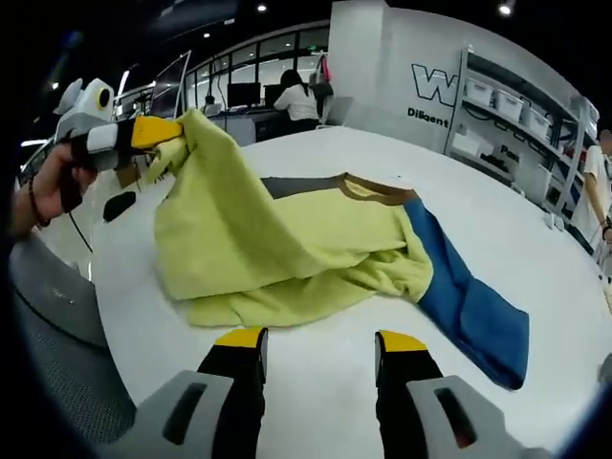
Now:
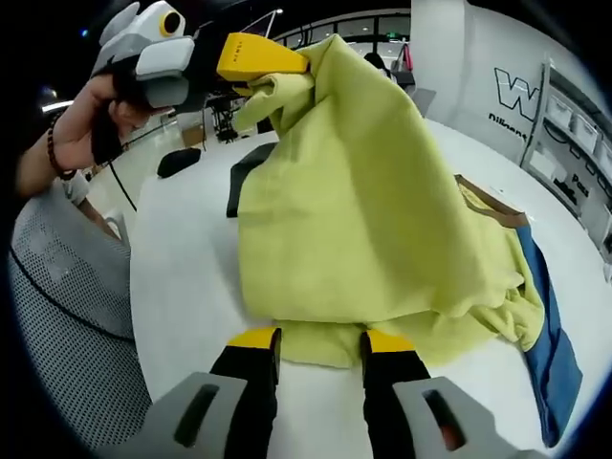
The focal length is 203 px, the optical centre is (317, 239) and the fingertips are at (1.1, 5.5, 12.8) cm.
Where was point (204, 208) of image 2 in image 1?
[141, 241]
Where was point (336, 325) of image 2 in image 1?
[228, 295]
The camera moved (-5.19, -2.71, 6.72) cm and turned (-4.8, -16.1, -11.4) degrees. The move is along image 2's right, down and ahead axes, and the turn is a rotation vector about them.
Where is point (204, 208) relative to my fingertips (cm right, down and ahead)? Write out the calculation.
In image 1: (141, 241)
Lens distortion: too large to triangulate
Depth by eye ≈ 21.1 cm
Right of the camera ≈ -13.5 cm
Down from the camera ≈ -3.6 cm
From the fingertips = (right, down, depth) − fingertips = (-13.5, -3.6, 21.1) − (1.1, 5.5, 12.8) = (-14.6, -9.1, 8.3) cm
Would closing now pinch that exact spot? no
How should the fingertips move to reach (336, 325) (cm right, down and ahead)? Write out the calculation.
In image 1: (228, 295)
Lens distortion: small
Corrected for the turn = (228, 295) rotated by (4.8, 16.1, 11.4) degrees = (284, 262)
Shift in y = 262 − 325 = -63 px
Pixels from centre = 262 − 239 = 23 px
Depth = (focal length × move down − pixels from centre × move ahead) / shift = (203 × (-2.71) − 23 × 6.72) / (-63) = (-550.13 − 154.56) / (-63) = -704.69 / (-63) = 11.2 cm
Right of the camera ≈ 1.1 cm
Down from the camera ≈ 5.1 cm
From the fingertips = (right, down, depth) − fingertips = (1.1, 5.1, 11.2) − (1.1, 5.5, 12.8) = (0.0, -0.4, -1.6) cm
Would closing now pinch that exact spot? yes
